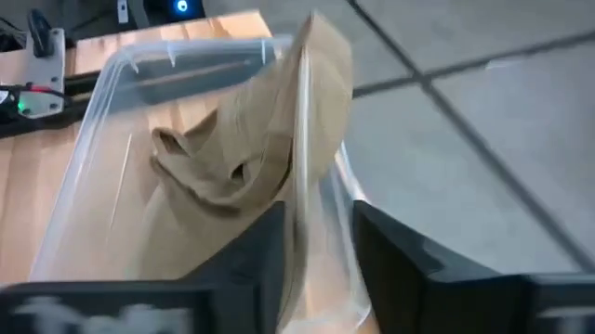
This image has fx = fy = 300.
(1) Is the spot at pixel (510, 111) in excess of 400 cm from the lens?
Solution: no
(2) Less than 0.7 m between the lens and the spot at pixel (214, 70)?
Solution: yes
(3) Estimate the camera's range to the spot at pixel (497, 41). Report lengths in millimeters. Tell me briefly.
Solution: The spot at pixel (497, 41) appears at a camera distance of 2191 mm.
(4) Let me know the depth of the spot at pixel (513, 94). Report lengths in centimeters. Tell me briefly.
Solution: In this image, the depth of the spot at pixel (513, 94) is roughly 186.8 cm.
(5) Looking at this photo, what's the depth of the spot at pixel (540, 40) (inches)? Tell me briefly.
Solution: The estimated depth of the spot at pixel (540, 40) from the camera is 87.5 in.
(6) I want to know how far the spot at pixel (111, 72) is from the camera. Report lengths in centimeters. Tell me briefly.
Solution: The range from the camera to the spot at pixel (111, 72) is 25.6 cm.
